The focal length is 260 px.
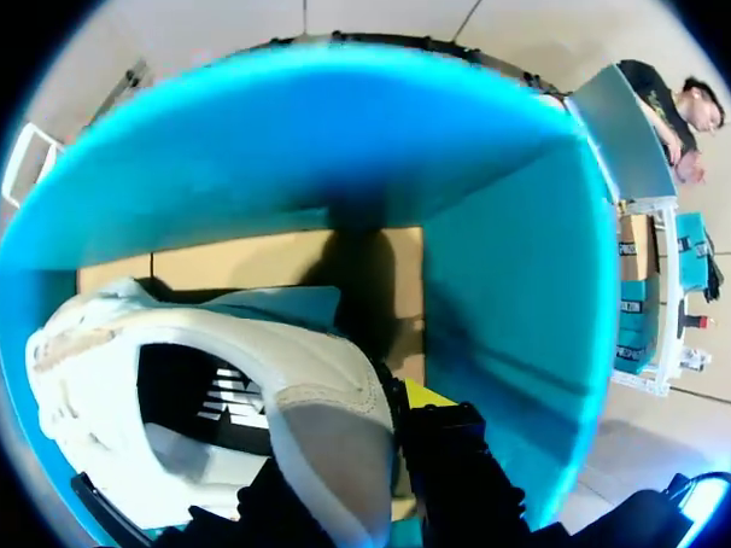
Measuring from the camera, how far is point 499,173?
0.254ft

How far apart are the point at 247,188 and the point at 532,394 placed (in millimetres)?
125

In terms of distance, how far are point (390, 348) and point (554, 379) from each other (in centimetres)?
12.3

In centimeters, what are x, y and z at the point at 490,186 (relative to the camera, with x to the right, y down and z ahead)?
(4.9, -3.6, 8.8)

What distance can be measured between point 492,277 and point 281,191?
8.9 cm

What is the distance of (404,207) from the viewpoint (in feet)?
0.41

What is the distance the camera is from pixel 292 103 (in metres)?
0.04

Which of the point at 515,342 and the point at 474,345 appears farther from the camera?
the point at 474,345

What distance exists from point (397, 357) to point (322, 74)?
169 millimetres

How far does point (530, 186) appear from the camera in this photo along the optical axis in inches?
2.58

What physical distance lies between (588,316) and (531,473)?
0.06 m

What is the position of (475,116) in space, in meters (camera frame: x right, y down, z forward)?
(0.025, -0.038, 0.048)

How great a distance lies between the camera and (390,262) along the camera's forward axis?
0.17 m

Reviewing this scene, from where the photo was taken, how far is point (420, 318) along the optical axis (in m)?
0.17

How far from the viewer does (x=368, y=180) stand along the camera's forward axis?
0.292 feet

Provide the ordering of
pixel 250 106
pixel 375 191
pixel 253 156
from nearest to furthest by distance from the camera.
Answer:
pixel 250 106 < pixel 253 156 < pixel 375 191

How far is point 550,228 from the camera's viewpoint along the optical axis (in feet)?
0.19

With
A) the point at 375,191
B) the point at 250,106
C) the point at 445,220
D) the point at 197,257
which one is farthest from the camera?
the point at 197,257

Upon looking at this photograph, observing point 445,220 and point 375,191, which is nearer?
point 375,191

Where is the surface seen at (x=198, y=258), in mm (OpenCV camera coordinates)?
(-120, -12, 154)

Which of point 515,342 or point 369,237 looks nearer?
point 515,342

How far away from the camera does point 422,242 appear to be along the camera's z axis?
173 millimetres

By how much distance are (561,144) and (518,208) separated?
0.03m
